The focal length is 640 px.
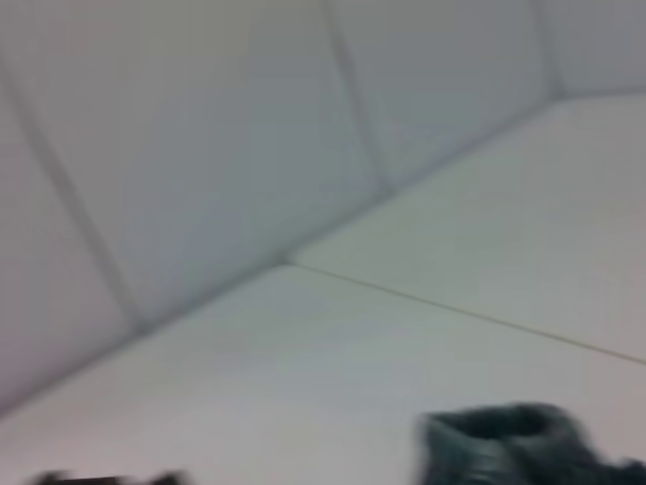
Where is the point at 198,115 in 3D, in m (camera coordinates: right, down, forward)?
(-0.146, -0.148, 0.754)

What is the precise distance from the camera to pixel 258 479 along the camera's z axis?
16.57 inches

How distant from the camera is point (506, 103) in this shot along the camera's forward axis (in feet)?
3.366

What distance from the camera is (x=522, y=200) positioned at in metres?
0.705

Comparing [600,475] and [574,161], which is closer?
[600,475]

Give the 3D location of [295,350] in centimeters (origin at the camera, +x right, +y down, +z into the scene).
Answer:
(-2.4, 9.4, 56.1)

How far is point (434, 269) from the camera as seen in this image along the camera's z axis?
24.36 inches

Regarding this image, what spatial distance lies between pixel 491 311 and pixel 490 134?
55.4 cm

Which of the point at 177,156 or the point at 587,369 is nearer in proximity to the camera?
the point at 587,369

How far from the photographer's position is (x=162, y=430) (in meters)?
0.514

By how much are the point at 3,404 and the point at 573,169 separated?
0.662 meters

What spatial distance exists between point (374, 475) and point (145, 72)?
20.18 inches

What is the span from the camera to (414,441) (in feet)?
1.326

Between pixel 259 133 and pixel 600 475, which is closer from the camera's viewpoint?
pixel 600 475

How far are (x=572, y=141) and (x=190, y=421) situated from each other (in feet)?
1.950

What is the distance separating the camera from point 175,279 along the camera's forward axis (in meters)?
0.776

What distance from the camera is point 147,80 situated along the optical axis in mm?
715
